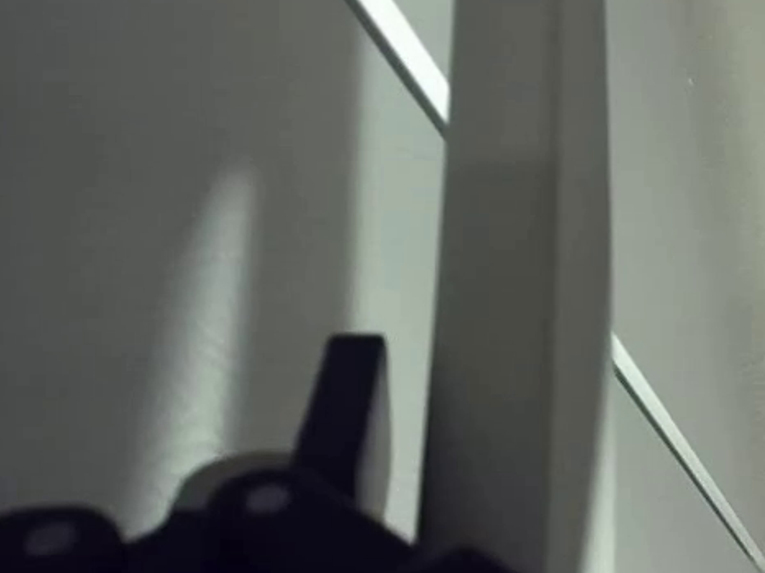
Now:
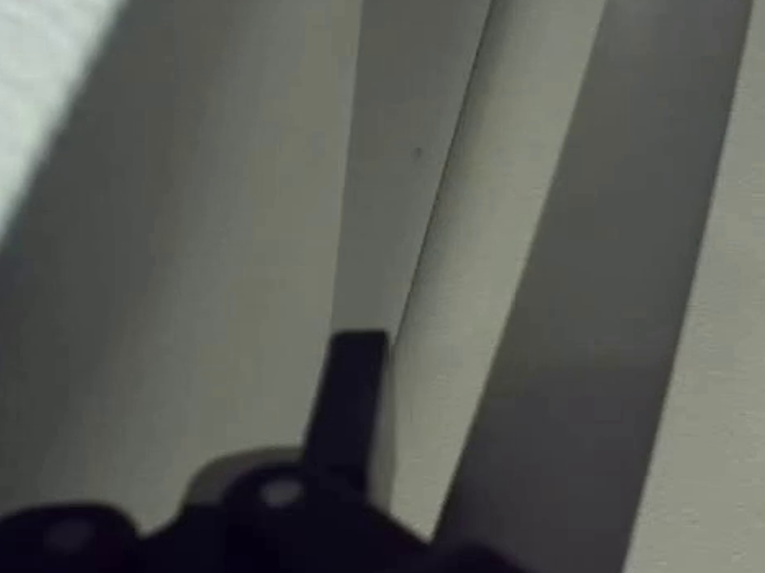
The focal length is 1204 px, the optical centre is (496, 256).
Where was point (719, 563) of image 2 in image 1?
out of view
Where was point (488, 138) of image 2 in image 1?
[711, 54]
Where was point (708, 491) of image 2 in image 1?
out of view
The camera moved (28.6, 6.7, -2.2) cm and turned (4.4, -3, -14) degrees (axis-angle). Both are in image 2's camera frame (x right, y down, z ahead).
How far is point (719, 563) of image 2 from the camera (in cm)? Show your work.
Same point in image 1: out of view, so can't triangulate
Estimated depth ≈ 83.3 cm
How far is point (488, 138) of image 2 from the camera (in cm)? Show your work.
Same point in image 1: (711, 54)
Lens distortion: small
With the camera's turn undone = (711, 54) rotated by (-4.4, 3, 14) degrees = (806, 211)
Shift in x = 806 - 488 = 318 px
Pixels from centre = 806 - 496 = 310 px
Depth = (focal length × move right - pixels from centre × move ahead) / shift = (1204 × 28.6 - 310 × (-2.2)) / 318 = (34434.4 - (-682)) / 318 = 35116.4 / 318 = 110.4 cm
